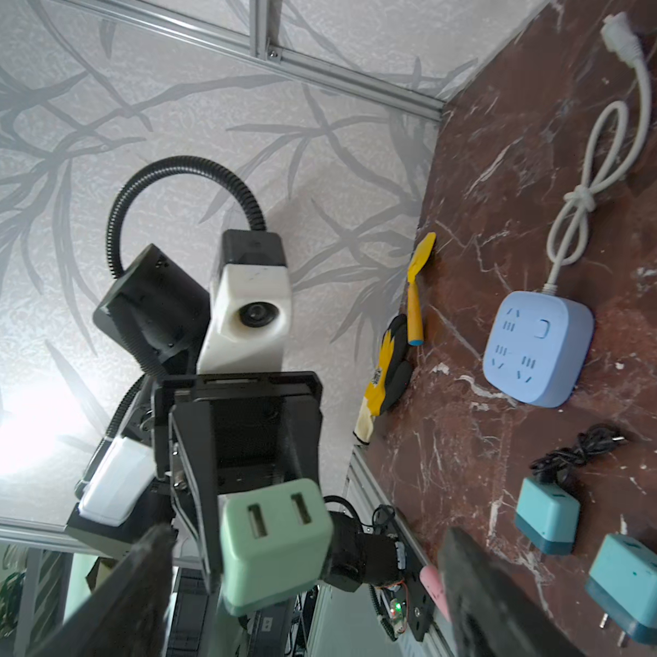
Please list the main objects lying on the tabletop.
Power strip, two plug-in adapters, black cable, yellow-handled tool, black and yellow glove
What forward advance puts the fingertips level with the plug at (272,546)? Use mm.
about 25 mm
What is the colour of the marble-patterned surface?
Reddish brown with white veins
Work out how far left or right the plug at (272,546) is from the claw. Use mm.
9 mm left
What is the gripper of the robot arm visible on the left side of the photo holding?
It is holding a light green block with two slots in its face.
